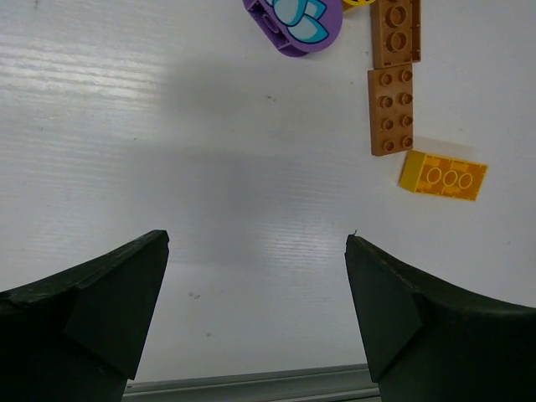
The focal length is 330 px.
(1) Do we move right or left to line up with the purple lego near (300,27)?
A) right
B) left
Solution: A) right
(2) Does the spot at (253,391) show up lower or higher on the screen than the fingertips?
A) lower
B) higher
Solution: A) lower
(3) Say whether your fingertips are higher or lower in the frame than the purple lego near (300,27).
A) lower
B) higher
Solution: A) lower
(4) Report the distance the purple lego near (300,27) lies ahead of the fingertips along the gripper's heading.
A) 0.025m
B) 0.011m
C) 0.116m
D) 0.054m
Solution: C) 0.116m
